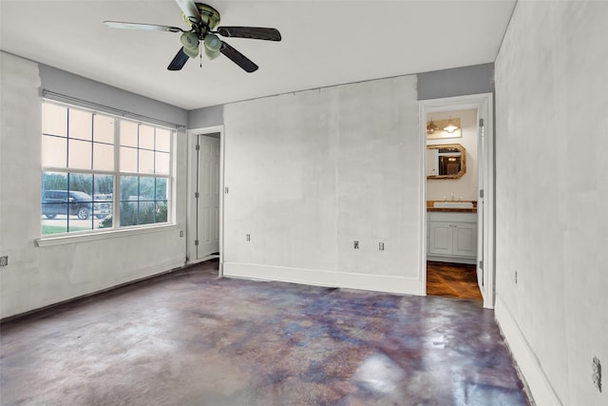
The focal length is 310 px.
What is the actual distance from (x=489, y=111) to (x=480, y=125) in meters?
0.28

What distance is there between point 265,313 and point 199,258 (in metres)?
2.84

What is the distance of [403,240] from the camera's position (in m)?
3.80

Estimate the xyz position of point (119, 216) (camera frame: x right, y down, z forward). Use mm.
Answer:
(-2530, 182, 4277)

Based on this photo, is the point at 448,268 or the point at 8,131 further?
the point at 448,268

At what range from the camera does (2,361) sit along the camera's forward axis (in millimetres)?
2293

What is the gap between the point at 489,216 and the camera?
10.9ft

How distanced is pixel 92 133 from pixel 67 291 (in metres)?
1.94

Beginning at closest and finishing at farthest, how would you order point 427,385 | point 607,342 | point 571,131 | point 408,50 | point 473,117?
point 607,342
point 571,131
point 427,385
point 408,50
point 473,117

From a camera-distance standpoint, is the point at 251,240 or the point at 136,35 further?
the point at 251,240

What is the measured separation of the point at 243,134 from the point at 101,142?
6.16 feet

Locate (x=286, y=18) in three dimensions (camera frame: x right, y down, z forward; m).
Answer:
(-0.14, -1.50, 2.54)

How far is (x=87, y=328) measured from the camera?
9.39 feet

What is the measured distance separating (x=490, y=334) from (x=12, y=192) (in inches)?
187

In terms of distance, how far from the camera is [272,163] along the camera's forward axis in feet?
15.0

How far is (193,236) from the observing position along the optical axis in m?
5.48

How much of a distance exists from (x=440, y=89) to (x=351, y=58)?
115 centimetres

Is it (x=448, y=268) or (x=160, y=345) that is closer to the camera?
(x=160, y=345)

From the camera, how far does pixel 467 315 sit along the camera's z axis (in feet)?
10.3

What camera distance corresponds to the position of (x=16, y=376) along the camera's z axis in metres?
2.11

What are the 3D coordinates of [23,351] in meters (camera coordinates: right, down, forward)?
(-2.20, 1.16, 2.45)

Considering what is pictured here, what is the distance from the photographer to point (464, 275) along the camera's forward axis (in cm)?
469

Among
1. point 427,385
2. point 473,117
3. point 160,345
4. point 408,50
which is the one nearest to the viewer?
point 427,385
